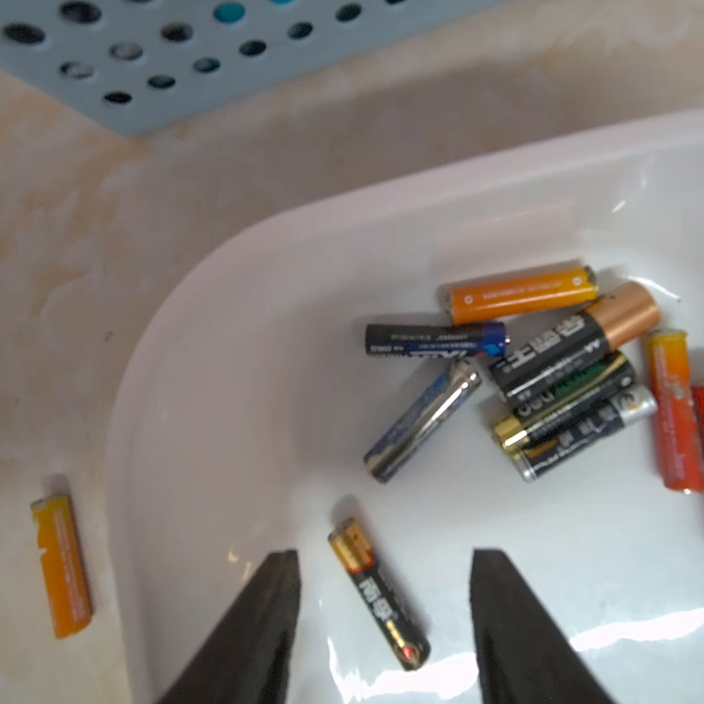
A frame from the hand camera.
Along where the gripper points, the separation between its tips and the slim black-and-gold battery near 346,538 is 33 millimetres.
Among the grey battery near 633,405 and the pale-tipped battery near 447,394, the end effector's fingertips are closer to the pale-tipped battery.
In the pointing direction, the distance still to close between the jaws and the orange battery near 51,511 is 44 millimetres.
Measured against the claw, the orange battery near 51,511 lies left.
Lining my fingers up with the slim black-and-gold battery near 346,538 takes a sideways move of 11 millimetres to the left.
